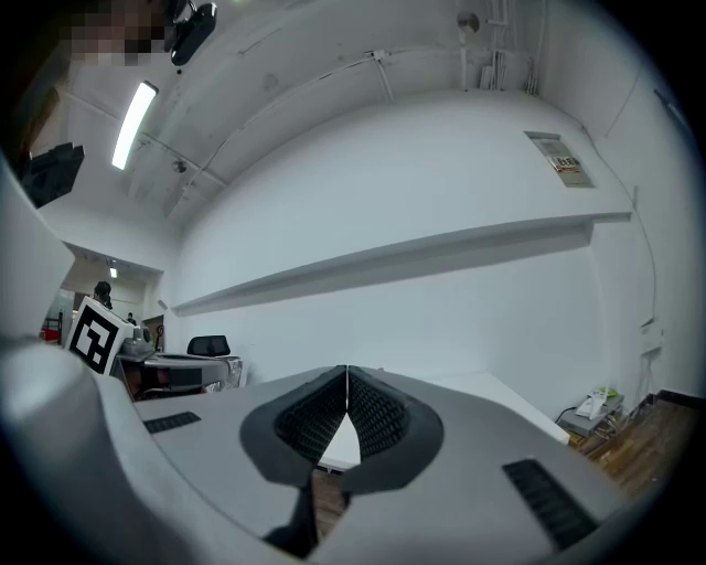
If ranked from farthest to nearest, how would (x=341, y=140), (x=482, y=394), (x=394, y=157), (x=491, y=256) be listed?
(x=341, y=140) > (x=394, y=157) > (x=491, y=256) > (x=482, y=394)

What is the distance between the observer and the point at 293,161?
127.7 cm

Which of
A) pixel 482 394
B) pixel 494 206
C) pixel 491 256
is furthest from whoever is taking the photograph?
pixel 491 256

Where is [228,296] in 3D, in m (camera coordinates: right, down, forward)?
(-1.215, 0.140, 1.460)

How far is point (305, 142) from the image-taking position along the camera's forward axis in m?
1.30

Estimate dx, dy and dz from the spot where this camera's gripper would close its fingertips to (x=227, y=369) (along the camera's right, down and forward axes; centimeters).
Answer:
(-14.8, 5.8, 6.4)

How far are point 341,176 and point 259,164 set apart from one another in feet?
4.21

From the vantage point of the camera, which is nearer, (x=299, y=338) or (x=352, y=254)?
(x=352, y=254)

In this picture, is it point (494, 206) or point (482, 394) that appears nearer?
point (482, 394)

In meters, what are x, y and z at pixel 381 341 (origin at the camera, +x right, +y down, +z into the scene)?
(0.170, 0.323, 0.872)

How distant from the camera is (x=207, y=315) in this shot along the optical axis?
159.3 centimetres

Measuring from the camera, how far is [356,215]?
0.89 m

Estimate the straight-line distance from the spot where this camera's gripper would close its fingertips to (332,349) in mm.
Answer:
933

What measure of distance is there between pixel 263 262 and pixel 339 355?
2.700ft

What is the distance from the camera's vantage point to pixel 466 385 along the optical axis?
56.0 centimetres

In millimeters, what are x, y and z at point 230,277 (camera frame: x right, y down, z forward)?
(-1026, -42, 1249)

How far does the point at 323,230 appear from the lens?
0.96 m

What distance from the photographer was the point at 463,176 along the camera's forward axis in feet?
2.32

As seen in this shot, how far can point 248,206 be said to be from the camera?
1.38 m

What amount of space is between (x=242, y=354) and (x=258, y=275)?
76.9 centimetres

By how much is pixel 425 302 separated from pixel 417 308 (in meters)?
0.05

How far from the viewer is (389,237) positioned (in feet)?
2.60

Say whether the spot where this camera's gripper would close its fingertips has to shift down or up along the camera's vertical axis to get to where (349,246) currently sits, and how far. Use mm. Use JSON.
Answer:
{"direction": "up", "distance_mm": 242}

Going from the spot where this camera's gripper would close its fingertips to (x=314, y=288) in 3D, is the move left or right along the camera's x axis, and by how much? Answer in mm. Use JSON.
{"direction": "left", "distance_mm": 224}

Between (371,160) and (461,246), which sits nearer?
(461,246)

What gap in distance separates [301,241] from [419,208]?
707mm

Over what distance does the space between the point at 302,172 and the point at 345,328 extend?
1.23 metres
